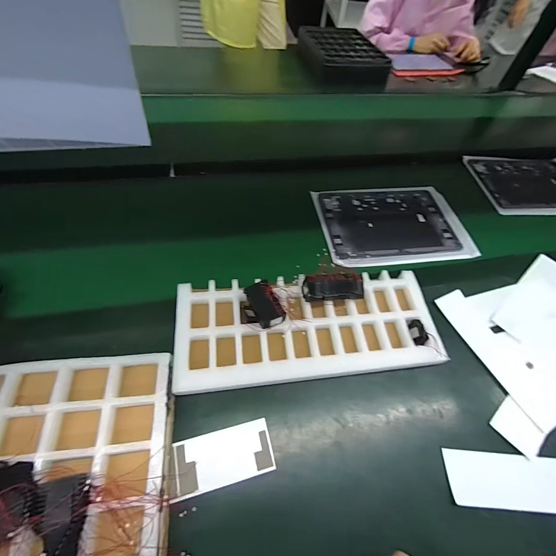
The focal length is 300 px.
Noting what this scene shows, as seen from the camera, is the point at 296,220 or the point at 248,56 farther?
the point at 248,56

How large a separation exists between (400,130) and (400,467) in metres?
1.21

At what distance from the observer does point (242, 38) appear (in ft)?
5.08

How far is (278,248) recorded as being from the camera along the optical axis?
2.636ft

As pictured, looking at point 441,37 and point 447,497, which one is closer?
point 447,497

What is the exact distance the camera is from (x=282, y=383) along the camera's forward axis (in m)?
0.39

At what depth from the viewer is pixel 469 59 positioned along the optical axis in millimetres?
1066

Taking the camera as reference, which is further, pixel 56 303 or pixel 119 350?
pixel 56 303

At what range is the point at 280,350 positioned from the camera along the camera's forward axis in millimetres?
422

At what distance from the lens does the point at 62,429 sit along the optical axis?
13.65 inches

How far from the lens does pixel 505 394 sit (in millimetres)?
425

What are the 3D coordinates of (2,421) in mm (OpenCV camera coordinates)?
(-309, 160, 332)

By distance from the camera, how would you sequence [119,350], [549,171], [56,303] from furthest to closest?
[549,171] → [56,303] → [119,350]

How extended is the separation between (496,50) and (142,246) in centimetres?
227.3

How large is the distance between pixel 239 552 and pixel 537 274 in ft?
2.08

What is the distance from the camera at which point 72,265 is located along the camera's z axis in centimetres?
50.6

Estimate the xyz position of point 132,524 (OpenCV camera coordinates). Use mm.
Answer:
(-139, 237, 285)

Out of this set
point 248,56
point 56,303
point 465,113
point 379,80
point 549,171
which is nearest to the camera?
point 56,303

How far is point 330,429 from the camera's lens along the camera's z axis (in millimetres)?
377

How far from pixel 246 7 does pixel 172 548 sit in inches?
77.33

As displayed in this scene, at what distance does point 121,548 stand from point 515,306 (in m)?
0.62

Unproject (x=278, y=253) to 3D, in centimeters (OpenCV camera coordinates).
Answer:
(0.2, -6.7, 80.4)

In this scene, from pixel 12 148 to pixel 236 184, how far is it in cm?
43.2
